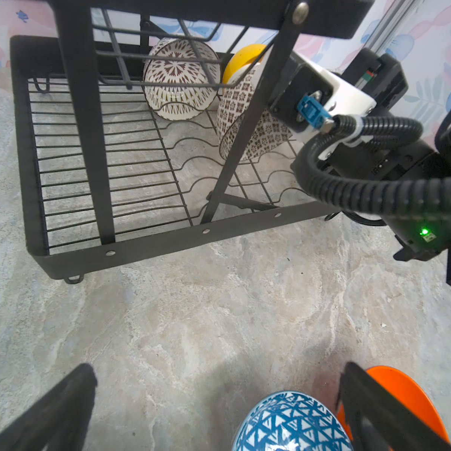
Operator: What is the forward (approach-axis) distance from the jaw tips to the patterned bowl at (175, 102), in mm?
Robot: 363 millimeters
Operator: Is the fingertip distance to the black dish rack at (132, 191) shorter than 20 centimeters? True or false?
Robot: False
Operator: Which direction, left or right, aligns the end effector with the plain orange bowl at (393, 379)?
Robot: Right
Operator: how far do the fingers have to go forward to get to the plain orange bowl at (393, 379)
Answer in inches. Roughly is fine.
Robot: 4 inches
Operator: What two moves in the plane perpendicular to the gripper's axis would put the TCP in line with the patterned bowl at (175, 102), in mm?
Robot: Left 60 millimeters and up 78 millimeters
